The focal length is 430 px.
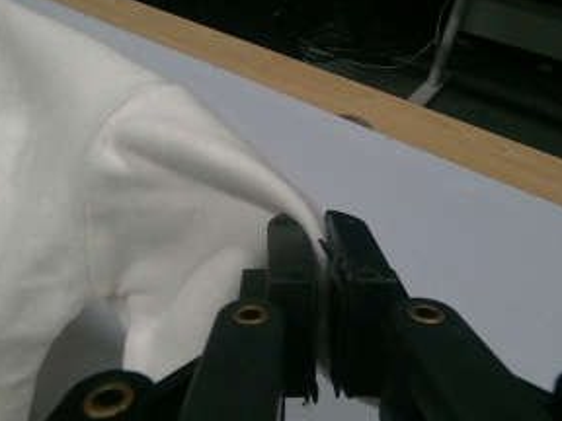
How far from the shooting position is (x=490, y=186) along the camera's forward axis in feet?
1.147

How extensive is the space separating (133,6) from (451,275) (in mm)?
543

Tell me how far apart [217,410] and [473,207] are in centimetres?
32.3

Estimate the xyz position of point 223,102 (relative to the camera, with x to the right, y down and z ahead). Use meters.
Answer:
(-0.055, -0.104, 0.409)

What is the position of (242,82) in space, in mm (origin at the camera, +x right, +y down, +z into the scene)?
(-39, -130, 433)

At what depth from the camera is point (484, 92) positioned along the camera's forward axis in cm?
172.0

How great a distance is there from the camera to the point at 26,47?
0.163 metres

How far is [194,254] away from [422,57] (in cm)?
189.0

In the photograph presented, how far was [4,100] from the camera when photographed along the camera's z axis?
0.545 feet

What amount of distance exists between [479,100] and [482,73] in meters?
0.229

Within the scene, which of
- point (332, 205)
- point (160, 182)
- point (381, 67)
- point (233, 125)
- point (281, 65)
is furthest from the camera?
point (381, 67)

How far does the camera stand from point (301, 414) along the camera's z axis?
0.708 ft

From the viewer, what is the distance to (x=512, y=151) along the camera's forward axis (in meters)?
0.417

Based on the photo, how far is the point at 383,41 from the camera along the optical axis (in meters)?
1.873

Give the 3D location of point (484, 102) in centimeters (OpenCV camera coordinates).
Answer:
(79.9, -42.4, 167.0)

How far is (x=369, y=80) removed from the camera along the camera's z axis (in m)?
1.722

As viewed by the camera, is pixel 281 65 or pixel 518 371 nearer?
pixel 518 371

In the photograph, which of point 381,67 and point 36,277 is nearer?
point 36,277

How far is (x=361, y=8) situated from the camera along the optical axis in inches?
73.48

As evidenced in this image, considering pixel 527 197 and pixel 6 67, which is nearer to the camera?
pixel 6 67

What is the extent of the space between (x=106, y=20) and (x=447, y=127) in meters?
0.444

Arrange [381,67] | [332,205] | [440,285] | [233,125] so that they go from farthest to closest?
[381,67] → [233,125] → [332,205] → [440,285]

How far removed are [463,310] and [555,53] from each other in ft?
5.074
